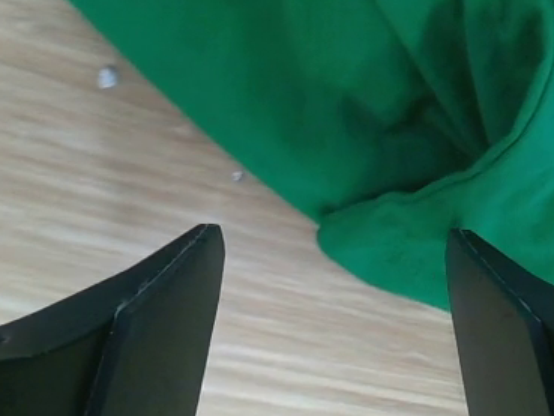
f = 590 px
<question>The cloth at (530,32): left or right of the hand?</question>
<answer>Right</answer>
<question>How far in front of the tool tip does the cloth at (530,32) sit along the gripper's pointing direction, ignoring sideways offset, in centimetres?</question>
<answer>3 cm</answer>
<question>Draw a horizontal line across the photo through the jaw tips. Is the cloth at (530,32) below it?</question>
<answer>No</answer>
